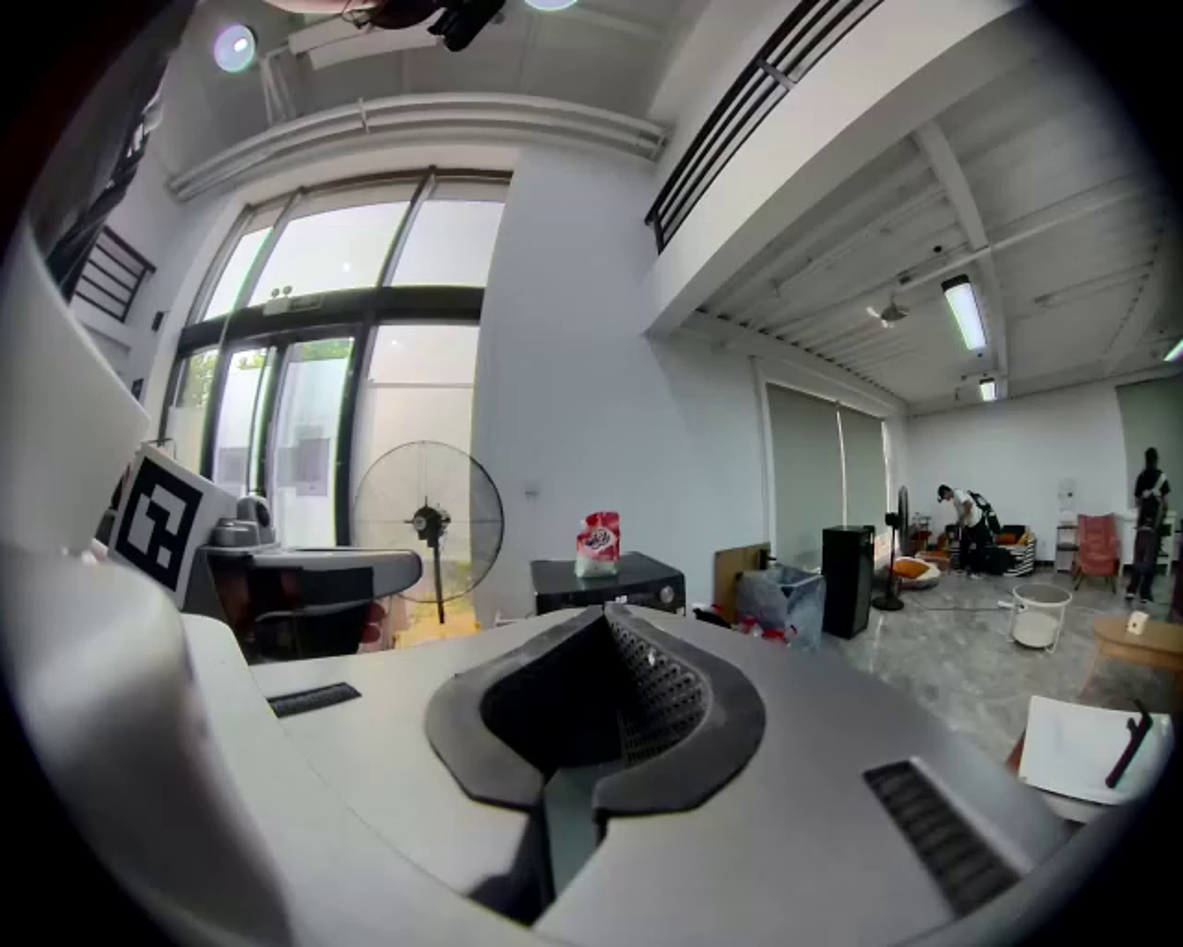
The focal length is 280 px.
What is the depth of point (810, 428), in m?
2.80
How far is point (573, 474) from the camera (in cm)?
175.1
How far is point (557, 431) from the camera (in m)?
1.74
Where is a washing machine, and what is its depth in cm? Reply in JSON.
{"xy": [609, 585], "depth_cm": 99.5}
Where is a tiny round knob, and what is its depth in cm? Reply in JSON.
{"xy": [668, 594], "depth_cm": 102.8}
